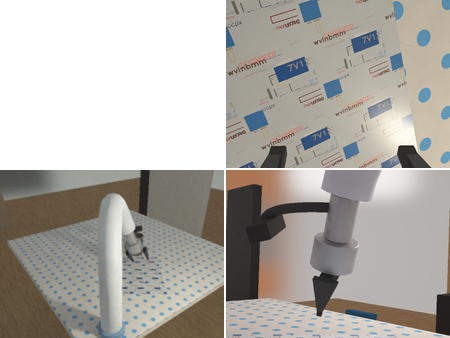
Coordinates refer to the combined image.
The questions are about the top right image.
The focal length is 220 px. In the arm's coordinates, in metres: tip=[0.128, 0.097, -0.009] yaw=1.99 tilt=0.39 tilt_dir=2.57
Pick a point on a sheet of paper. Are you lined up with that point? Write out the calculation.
Sheet of paper: at (295, 67)
Going straight down, the gripper lands at: (308, 102)
Offset right in the image: about -0.010 m
Offset up in the image: about 0.031 m
Image right, in the arm's axes = (cos(yaw), sin(yaw)) = (cos(1.99), sin(1.99)) = (-0.407, 0.913)
Image up, in the arm's axes = (-sin(yaw), cos(yaw)) = (-0.913, -0.407)
Move = offset right * image right + offset up * image up = -0.010 * (-0.407, 0.913) + 0.031 * (-0.913, -0.407) = (-0.024, -0.022) m
Target = tip + move = (0.128, 0.097) + (-0.024, -0.022) = (0.104, 0.075) m
Distance to move = sqrt((-0.024)^2 + (-0.022)^2) = 0.033 m
Lined up (within 0.02 m)? 0.033 >= 0.02, so no
